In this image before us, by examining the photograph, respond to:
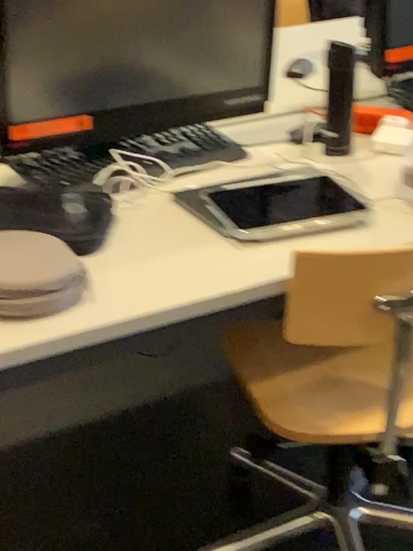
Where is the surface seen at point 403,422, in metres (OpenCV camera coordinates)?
(0.36, 0.27, 1.99)

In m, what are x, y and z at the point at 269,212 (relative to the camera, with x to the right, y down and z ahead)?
(0.11, -0.11, 1.85)

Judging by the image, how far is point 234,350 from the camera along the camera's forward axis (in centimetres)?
208

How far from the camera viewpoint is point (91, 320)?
5.09ft

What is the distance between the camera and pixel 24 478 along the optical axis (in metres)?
2.41

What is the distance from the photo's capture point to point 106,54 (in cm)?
200

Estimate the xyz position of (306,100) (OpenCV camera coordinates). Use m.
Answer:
(0.22, -0.39, 2.43)

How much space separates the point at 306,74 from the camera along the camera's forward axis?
248cm

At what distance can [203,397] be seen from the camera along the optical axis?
2656mm

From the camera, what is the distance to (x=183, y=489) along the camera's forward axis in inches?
92.7

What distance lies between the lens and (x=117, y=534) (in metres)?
2.23

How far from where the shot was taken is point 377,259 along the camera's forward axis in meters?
1.65
